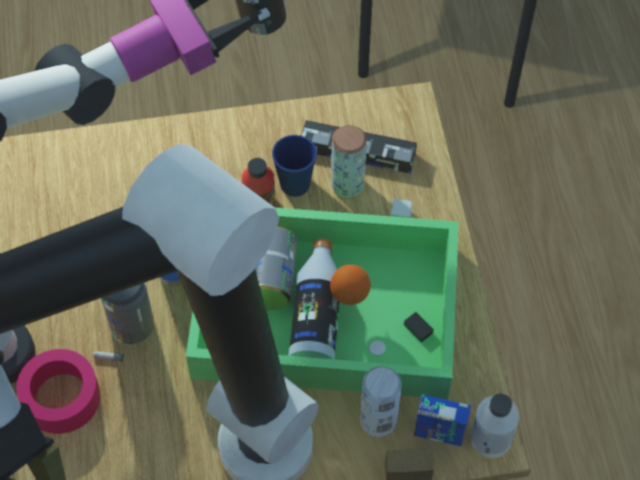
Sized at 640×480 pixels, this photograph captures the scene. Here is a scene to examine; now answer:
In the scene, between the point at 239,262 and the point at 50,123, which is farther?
the point at 50,123

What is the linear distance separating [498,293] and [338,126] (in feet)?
3.423

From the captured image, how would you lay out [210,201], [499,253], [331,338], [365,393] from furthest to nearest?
[499,253] > [331,338] > [365,393] > [210,201]

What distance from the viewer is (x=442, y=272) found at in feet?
6.665

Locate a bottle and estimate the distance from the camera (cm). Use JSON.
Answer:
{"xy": [260, 180], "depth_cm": 201.7}

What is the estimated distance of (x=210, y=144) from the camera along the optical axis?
2158 millimetres

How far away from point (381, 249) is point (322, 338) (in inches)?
8.57

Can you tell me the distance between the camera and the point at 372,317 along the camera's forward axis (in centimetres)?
199.1

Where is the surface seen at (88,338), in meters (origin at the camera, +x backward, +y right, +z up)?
(-1.977, -0.348, -0.148)

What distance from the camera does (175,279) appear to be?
200.5cm

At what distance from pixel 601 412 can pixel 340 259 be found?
1100 millimetres

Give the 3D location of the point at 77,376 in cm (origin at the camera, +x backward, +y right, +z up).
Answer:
(-193.9, -35.7, -20.1)

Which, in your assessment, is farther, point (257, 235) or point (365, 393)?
point (365, 393)

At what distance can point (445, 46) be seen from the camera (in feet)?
11.246

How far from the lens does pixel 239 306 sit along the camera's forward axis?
1375 mm

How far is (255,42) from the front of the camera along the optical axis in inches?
135.17

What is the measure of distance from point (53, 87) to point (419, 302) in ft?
2.146

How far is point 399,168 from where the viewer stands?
83.57 inches
